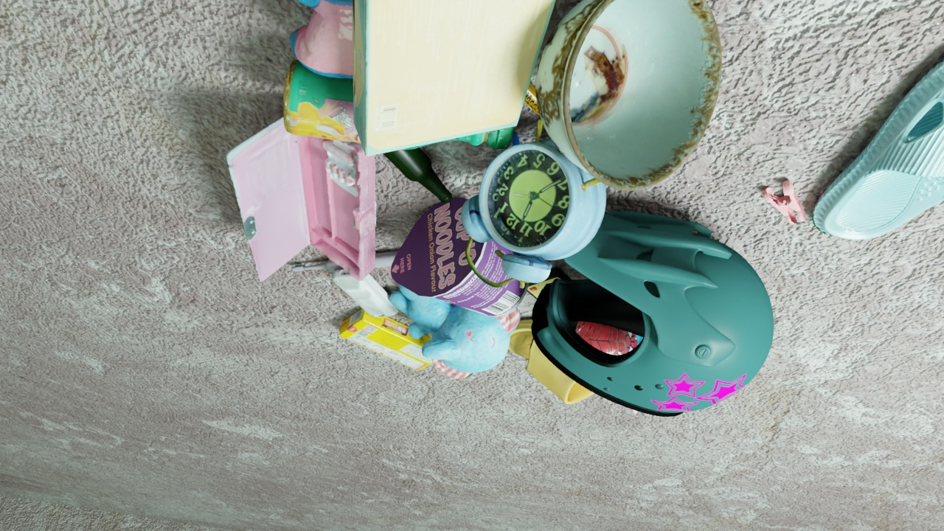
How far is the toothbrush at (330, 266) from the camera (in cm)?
89.8
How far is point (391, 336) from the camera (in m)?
1.042
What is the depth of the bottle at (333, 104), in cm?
63.4
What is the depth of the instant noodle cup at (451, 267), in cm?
80.2
